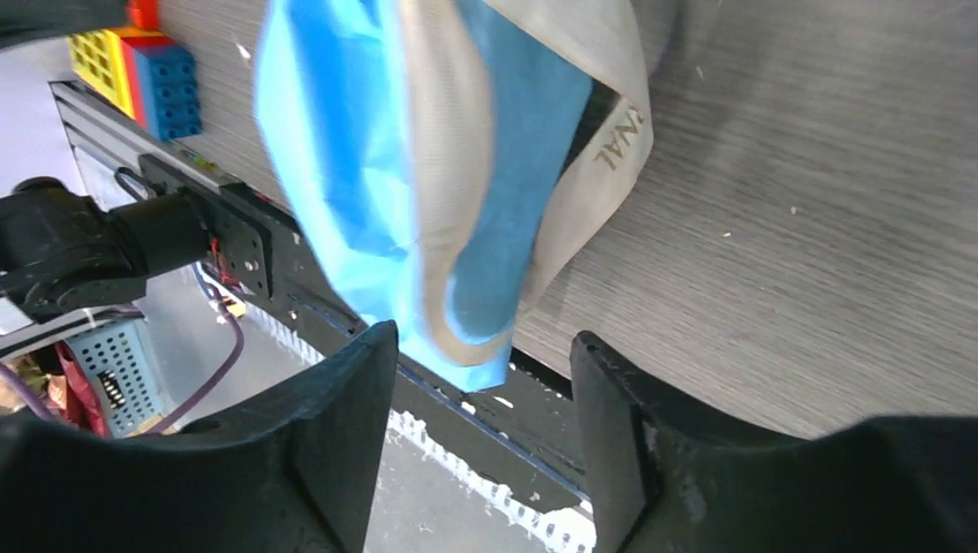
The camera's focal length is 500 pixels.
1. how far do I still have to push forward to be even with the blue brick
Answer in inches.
About 10.2 inches.
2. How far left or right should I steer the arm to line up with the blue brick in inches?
I'd say 9.1 inches to the left.
